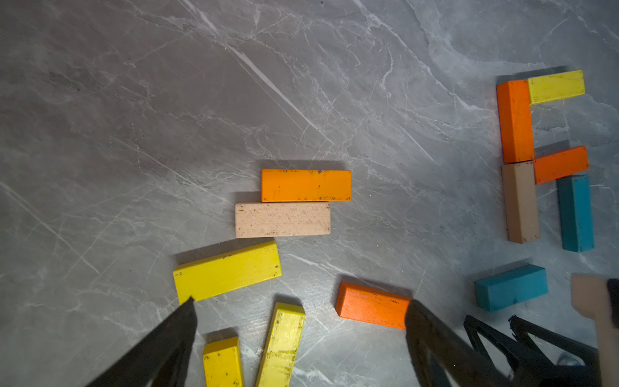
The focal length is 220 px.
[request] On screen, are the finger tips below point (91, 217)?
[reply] Yes.
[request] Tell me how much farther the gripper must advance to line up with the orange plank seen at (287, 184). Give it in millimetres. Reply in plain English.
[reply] Counting only the direction the gripper points, the orange plank seen at (287, 184) is ahead of the jaw tips by 119mm.
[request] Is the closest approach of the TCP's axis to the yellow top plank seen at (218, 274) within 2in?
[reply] no
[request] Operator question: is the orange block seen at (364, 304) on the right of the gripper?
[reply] yes
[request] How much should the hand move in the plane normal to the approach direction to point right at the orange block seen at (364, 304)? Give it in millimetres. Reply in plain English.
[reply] To center the orange block seen at (364, 304) on the tool axis, the gripper moves 61mm right and 104mm down.
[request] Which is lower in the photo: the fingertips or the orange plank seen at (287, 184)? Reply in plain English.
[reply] The fingertips are lower in the photo.
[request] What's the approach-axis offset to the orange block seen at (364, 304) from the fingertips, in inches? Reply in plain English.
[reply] The fingertips would draw level with the orange block seen at (364, 304) after a forward move of 3.2in.
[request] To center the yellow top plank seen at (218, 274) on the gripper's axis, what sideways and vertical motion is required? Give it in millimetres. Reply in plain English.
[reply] To line the gripper up with the yellow top plank seen at (218, 274) in its own frame, it should move 74mm left and 59mm down.
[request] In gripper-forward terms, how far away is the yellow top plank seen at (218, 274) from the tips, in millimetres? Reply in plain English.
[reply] In the gripper's forward direction, the gap from the tips to the yellow top plank seen at (218, 274) measures 76mm.
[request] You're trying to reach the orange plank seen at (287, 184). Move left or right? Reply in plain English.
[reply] The orange plank seen at (287, 184) is positioned to the gripper's left.
